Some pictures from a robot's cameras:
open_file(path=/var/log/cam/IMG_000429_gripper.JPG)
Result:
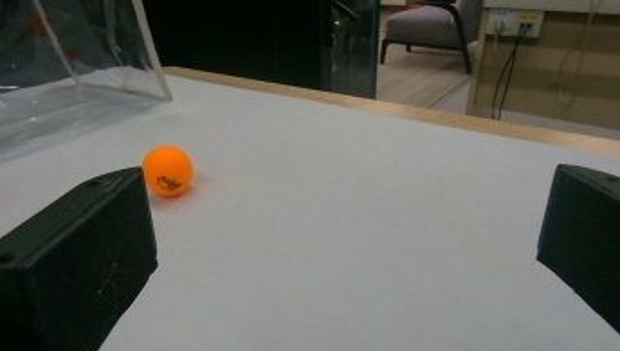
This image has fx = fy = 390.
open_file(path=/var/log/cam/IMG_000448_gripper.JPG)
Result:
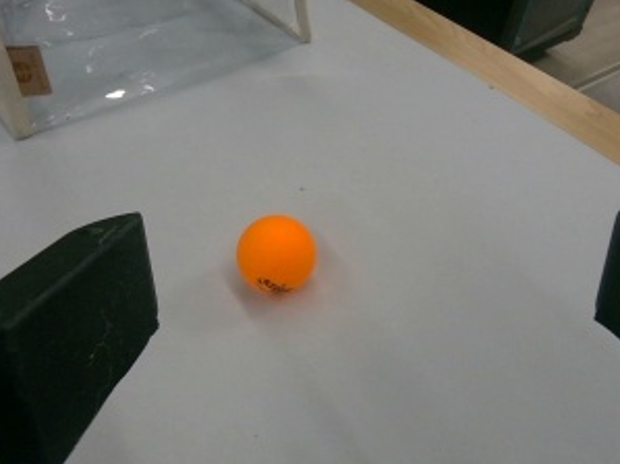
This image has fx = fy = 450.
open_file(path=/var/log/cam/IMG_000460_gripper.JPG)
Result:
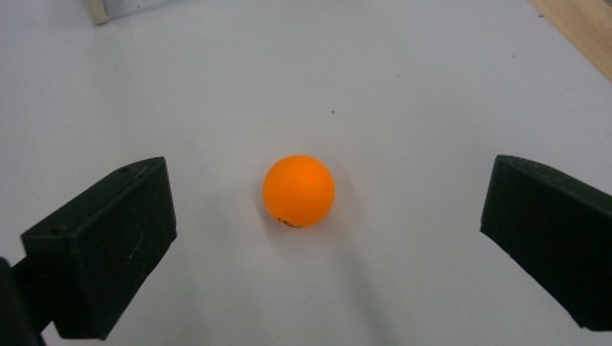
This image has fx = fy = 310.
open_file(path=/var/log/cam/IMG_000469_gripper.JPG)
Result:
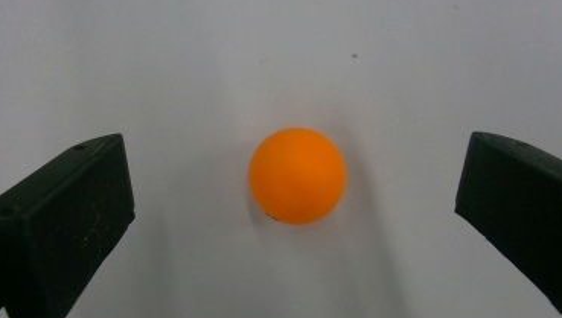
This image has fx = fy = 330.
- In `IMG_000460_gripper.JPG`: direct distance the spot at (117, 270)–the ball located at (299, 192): 10 cm
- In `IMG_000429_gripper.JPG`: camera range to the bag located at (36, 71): 51 cm
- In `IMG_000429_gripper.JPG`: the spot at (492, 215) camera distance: 28 cm
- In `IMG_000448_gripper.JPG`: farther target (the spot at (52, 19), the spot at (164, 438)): the spot at (52, 19)
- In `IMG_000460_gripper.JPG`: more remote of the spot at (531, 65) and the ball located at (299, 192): the spot at (531, 65)
